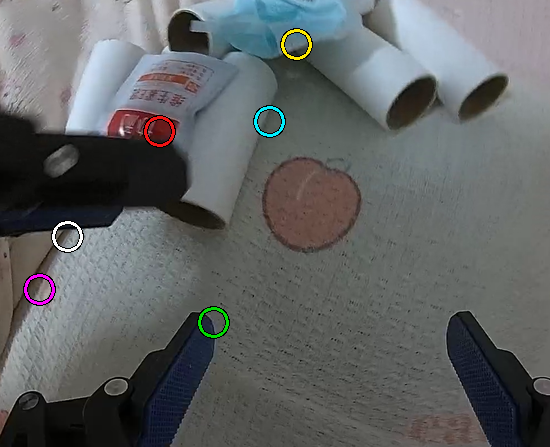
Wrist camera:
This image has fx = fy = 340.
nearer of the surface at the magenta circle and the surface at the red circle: surface at the red circle
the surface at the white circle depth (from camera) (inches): 8.5
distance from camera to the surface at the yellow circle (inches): 6.7
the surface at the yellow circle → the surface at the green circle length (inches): 6.1
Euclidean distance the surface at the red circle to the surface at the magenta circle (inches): 6.1
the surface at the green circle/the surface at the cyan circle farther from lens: surface at the cyan circle
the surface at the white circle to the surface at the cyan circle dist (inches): 6.5
